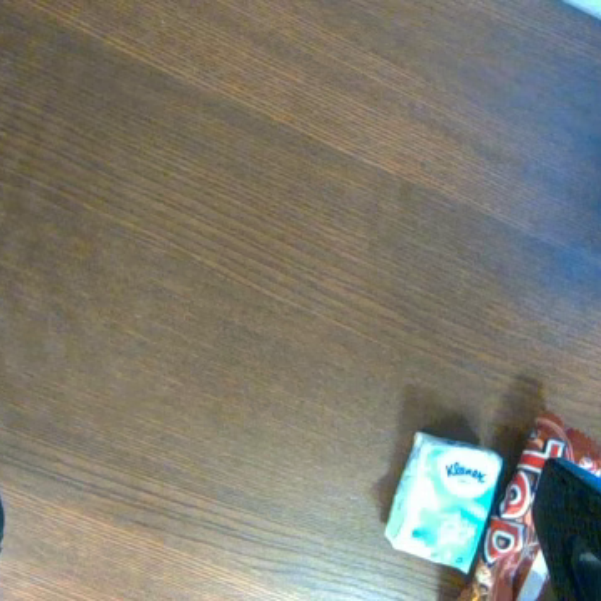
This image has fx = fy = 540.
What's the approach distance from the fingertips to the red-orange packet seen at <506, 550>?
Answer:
0.163 metres
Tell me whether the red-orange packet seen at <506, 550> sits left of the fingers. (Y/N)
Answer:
N
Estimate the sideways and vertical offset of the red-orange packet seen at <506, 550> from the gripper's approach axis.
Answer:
0.147 metres right and 0.215 metres down
